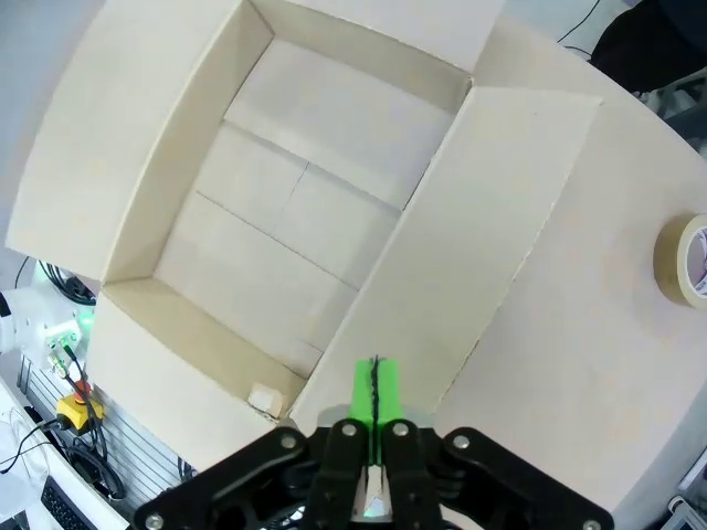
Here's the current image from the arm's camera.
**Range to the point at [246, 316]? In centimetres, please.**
Its depth is about 45.4 centimetres.

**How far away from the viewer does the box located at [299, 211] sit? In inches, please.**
17.1 inches.

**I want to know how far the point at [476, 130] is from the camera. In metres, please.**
The point at [476, 130] sits about 0.289 metres away.

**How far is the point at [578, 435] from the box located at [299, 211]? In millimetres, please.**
They're about 430 millimetres apart.

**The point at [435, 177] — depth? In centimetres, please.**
Roughly 30.8 centimetres from the viewpoint.

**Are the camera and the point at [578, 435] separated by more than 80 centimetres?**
no

